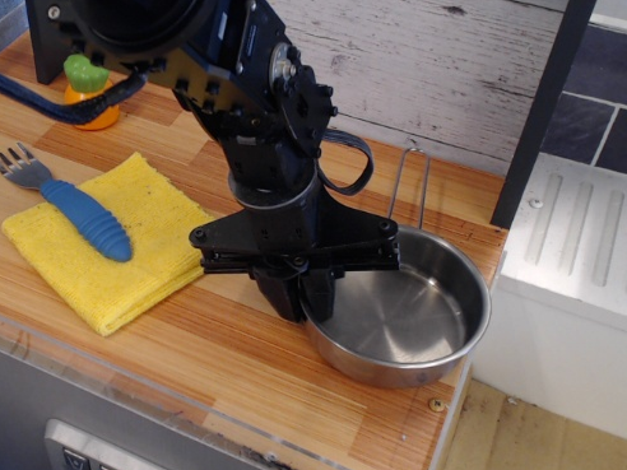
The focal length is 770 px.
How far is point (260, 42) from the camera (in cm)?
27.0
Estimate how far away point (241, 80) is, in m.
0.262
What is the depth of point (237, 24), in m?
0.261
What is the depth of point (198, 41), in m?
0.242
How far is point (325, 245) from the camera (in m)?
0.370
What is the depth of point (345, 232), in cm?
37.2
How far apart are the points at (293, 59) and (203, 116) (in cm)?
4.9
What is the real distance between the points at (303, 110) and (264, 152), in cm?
2.4
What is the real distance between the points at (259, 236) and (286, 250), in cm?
1.6
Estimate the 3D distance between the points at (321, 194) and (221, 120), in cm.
8.0
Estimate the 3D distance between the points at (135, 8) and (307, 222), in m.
0.169
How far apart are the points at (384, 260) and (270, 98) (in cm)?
13.2
